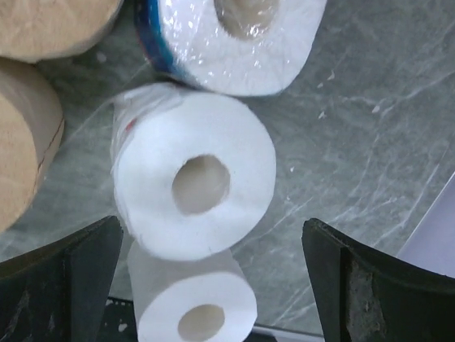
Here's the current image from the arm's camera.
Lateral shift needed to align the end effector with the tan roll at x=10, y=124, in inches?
left 4.2

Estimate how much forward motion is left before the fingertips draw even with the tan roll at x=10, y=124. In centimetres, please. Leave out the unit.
4.5

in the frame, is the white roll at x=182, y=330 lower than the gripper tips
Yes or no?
yes

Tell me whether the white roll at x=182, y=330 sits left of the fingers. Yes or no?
yes

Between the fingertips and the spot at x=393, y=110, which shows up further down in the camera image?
the fingertips

